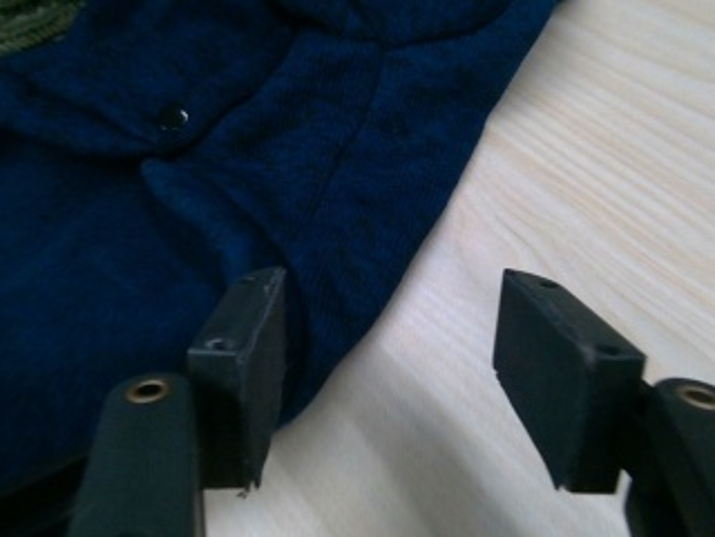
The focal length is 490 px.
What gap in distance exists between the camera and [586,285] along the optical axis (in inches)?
6.13

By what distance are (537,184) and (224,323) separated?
13.6 centimetres

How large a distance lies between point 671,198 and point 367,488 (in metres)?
0.140

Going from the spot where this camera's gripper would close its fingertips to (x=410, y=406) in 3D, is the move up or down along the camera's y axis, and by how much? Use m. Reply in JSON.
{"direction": "down", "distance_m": 0.032}

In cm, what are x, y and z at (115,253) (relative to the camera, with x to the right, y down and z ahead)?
(-7.1, -0.4, 13.9)

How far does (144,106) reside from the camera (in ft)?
0.557

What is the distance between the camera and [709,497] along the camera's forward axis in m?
0.049

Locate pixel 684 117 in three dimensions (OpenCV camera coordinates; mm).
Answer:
(124, -57, 187)

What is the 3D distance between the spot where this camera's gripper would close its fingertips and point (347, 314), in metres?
0.027

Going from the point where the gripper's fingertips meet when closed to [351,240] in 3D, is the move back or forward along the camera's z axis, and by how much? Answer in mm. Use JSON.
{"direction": "forward", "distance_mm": 33}

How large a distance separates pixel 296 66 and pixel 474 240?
0.090 m

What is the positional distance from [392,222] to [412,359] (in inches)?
1.73

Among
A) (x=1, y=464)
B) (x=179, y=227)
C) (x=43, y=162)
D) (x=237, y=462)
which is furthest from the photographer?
(x=43, y=162)

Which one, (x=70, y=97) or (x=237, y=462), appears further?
(x=70, y=97)

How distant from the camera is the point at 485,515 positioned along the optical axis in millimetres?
127

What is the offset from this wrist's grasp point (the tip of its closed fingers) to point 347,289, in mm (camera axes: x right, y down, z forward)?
(-8, -3, 25)

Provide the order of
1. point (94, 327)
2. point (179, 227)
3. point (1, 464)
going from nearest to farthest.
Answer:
point (1, 464) < point (94, 327) < point (179, 227)

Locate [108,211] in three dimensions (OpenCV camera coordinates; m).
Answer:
(-0.081, -0.018, 0.154)

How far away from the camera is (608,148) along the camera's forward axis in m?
0.182

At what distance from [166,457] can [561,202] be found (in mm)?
156

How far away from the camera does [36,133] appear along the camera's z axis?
0.524 feet

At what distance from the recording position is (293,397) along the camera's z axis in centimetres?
12.7

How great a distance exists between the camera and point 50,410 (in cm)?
10.0

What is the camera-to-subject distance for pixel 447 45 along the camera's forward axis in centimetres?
18.1

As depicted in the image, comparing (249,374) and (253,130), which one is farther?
(253,130)

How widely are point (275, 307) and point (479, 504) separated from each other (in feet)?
0.269

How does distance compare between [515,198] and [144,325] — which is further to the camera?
[515,198]
